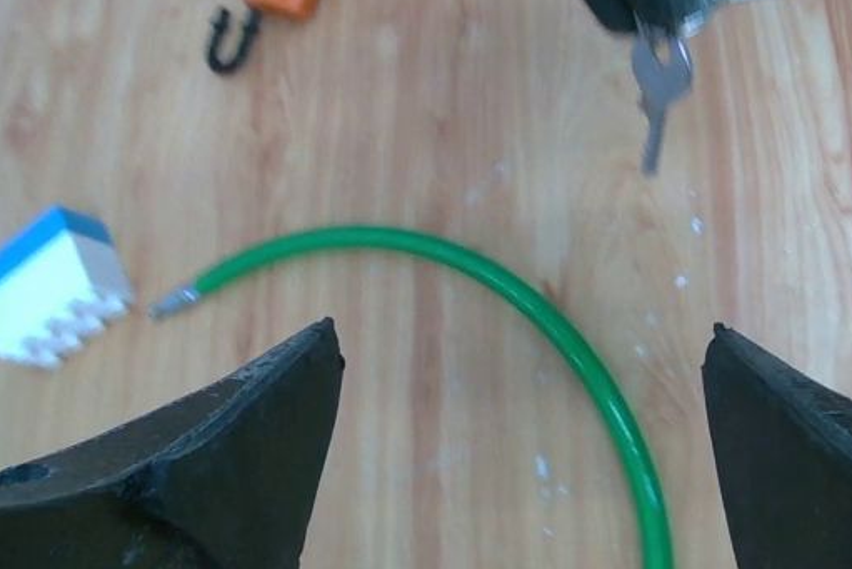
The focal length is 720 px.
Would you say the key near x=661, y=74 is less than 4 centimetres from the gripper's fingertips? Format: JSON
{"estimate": false}

